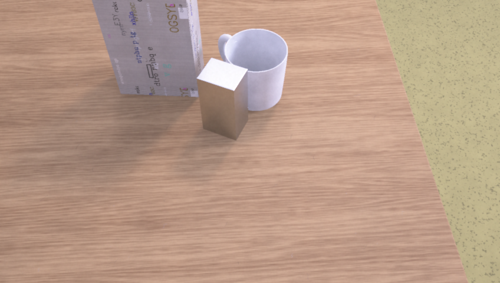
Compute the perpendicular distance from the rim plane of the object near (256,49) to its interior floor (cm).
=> ~7 cm.
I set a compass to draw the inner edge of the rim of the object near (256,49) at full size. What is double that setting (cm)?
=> ~7 cm.
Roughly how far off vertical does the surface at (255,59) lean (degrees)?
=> ~4 degrees.
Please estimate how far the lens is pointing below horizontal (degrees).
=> ~53 degrees.
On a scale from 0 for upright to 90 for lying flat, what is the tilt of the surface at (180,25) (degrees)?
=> ~0 degrees.
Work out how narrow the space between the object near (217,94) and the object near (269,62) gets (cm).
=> ~1 cm.
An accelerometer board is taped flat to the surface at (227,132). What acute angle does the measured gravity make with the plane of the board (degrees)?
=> ~0 degrees.
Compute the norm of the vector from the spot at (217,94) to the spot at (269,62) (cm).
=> ~13 cm.
